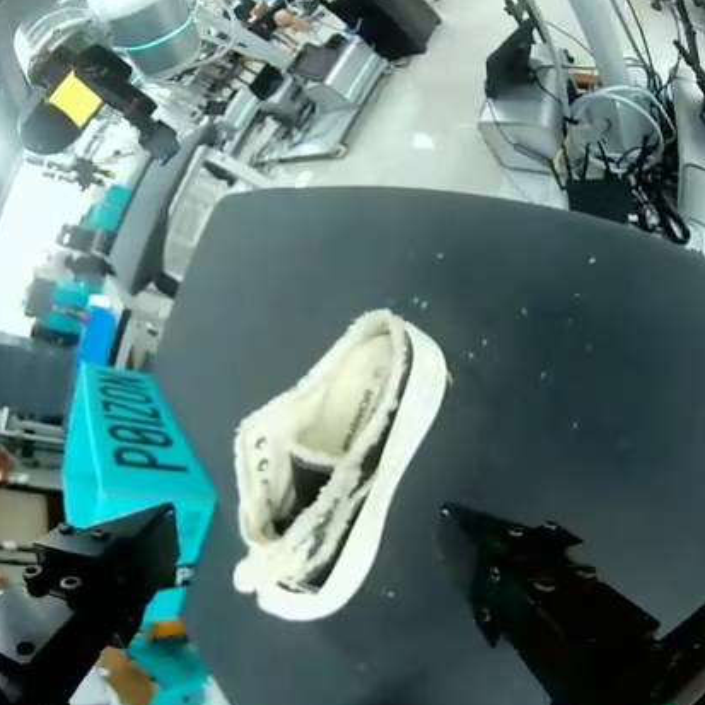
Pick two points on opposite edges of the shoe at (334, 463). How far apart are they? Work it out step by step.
Physical size ~ 12.3 cm
Edge pixels: (241, 424), (395, 490)
Apparent size = sqrt((395 - 241)**2 + (490 - 424)**2) = 168 px
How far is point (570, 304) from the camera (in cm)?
18.5
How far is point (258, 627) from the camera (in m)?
0.344
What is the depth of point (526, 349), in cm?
20.6
